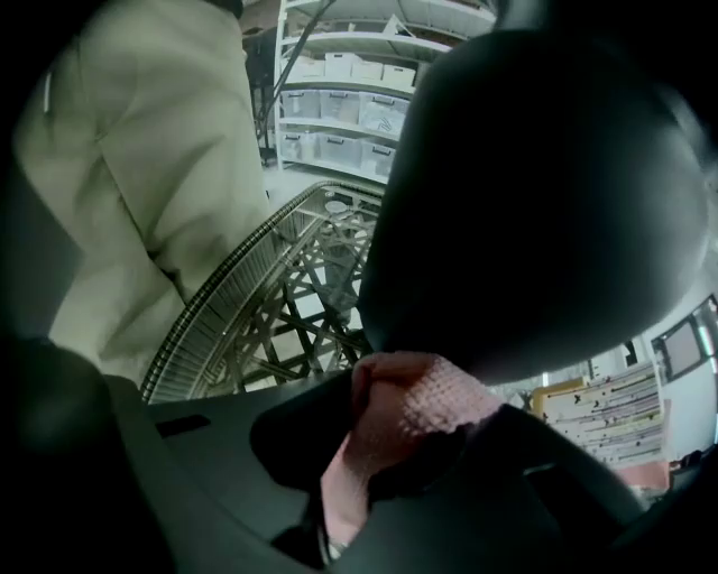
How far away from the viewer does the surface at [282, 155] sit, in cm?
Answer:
152
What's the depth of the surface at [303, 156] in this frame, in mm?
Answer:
1483
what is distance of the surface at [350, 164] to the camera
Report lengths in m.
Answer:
1.44
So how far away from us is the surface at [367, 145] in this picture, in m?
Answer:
1.24
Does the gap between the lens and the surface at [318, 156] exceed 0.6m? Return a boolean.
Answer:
True
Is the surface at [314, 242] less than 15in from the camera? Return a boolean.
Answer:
True
